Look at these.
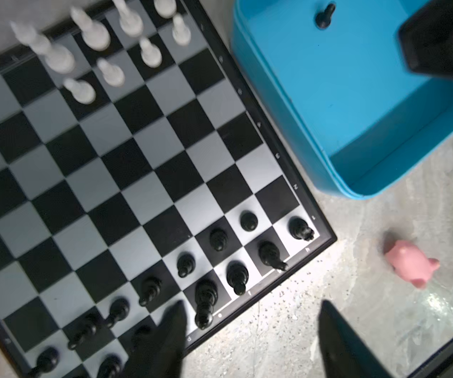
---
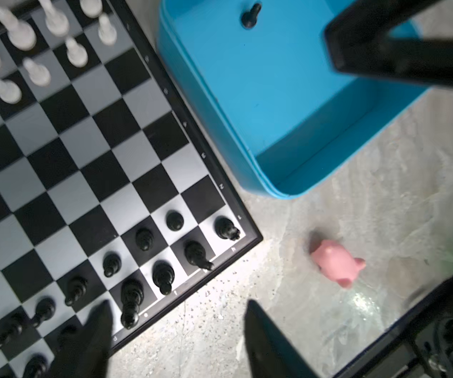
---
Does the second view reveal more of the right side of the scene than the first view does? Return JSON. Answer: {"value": "yes"}
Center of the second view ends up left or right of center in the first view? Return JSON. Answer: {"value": "right"}
